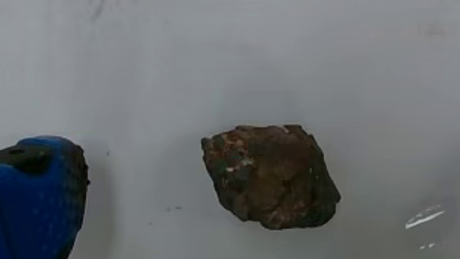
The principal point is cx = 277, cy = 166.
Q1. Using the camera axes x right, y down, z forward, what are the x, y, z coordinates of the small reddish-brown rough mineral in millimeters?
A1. (-2, 2, 105)

